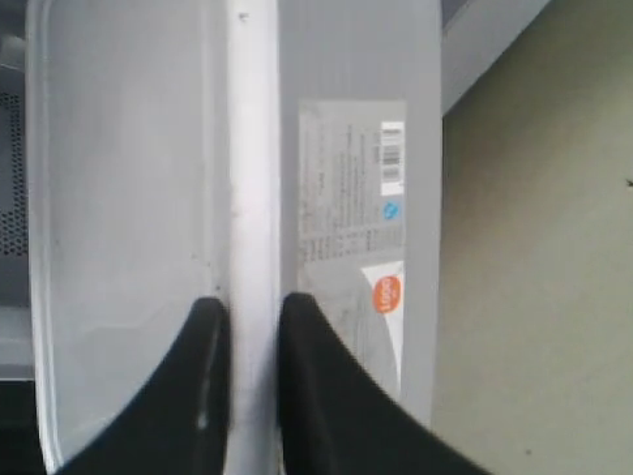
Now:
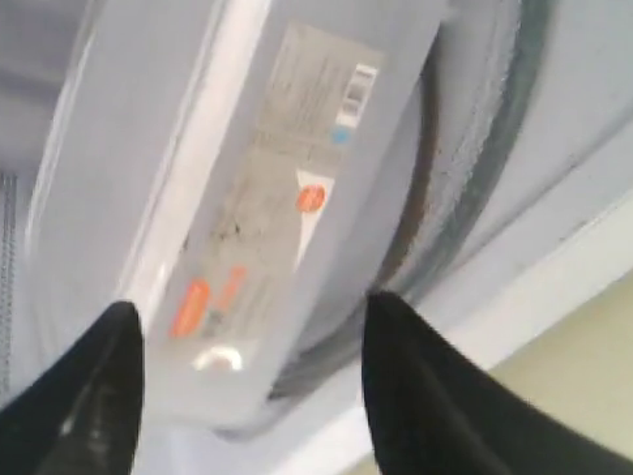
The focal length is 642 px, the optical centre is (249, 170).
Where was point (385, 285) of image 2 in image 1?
hidden
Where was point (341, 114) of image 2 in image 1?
moved
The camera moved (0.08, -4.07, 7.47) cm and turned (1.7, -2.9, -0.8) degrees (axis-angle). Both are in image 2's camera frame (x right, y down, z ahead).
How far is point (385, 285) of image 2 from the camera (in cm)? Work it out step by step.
In image 1: hidden, so can't triangulate
Depth by eye ≈ 19.9 cm
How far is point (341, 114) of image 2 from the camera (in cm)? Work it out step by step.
In image 1: it moved, so can't triangulate
Depth by eye ≈ 15.1 cm
